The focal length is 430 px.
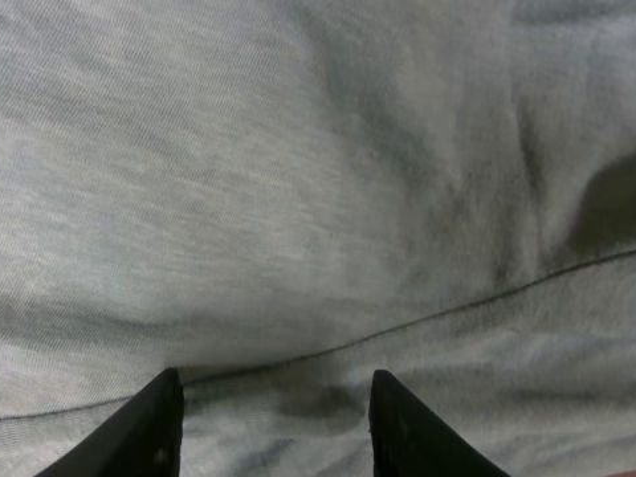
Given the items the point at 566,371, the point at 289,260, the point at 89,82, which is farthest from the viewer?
the point at 566,371

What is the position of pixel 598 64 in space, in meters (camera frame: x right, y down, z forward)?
(0.068, -0.042, 0.110)

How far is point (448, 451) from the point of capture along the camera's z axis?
0.063m

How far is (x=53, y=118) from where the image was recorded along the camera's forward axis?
8.2 centimetres

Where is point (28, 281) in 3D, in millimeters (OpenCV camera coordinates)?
(-62, 9, 87)

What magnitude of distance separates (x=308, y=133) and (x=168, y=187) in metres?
0.033

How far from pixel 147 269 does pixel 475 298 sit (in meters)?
0.085

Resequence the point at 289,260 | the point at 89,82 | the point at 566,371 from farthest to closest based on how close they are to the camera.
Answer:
the point at 566,371 → the point at 289,260 → the point at 89,82

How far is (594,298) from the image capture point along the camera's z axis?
0.423 feet

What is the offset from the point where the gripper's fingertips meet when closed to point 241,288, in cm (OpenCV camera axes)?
(-0.9, -2.2, 0.7)

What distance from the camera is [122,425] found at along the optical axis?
65mm

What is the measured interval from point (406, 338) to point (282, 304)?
0.036 metres

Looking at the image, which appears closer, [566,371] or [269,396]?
[269,396]

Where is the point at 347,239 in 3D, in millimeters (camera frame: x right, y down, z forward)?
(7, 0, 106)

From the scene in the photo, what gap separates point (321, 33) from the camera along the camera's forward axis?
9.2 centimetres

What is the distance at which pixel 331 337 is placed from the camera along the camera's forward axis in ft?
0.364

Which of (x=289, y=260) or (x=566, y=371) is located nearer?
(x=289, y=260)

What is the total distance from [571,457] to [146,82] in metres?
0.164

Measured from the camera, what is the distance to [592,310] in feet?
0.426

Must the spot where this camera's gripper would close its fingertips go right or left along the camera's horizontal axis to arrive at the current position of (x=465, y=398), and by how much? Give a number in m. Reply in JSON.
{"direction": "right", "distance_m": 0.051}

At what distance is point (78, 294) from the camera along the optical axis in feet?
0.299

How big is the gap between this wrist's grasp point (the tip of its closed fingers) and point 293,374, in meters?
0.016

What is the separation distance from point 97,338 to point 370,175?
74 millimetres

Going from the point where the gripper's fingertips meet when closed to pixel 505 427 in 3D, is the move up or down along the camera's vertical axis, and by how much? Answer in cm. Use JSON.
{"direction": "down", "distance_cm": 2.2}

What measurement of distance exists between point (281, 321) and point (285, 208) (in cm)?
2.8

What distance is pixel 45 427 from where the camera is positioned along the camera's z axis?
0.097 meters

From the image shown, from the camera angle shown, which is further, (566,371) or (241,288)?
(566,371)
